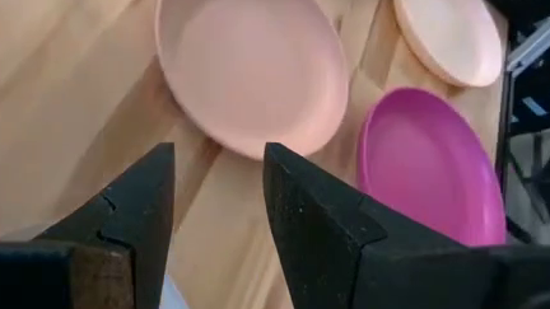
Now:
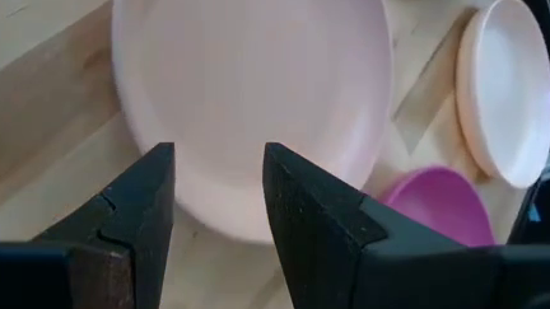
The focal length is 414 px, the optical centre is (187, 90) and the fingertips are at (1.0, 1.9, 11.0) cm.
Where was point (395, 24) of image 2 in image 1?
[334, 11]
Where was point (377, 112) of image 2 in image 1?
[338, 76]
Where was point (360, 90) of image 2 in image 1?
[321, 66]
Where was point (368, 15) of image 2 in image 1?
[310, 16]
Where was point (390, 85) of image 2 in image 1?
[341, 55]
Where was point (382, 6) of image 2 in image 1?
[318, 6]
